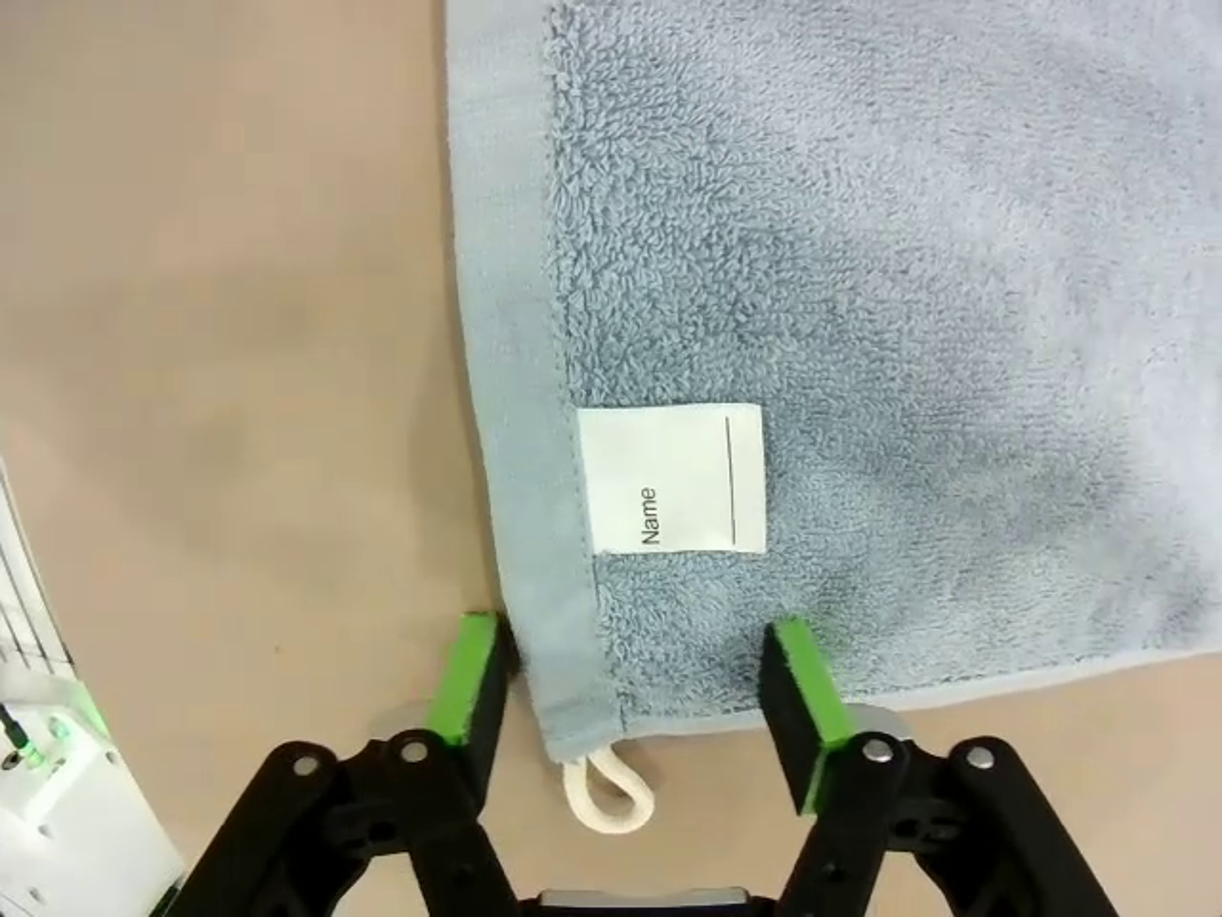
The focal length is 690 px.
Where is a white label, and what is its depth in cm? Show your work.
Pixel: (673, 472)
Edges: (585, 479), (764, 479)
Size in pixels = 764 - 585 = 179 px
True size ~ 3.5 cm
Depth = focal length * true size / size in pixels = 690 * 3.5 / 179 = 13.5 cm
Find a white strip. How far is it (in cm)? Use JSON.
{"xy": [604, 759], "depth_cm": 16.1}
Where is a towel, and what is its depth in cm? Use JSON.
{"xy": [909, 228], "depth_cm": 11.2}
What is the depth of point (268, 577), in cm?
14.5
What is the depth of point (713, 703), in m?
0.15
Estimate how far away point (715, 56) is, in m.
0.10
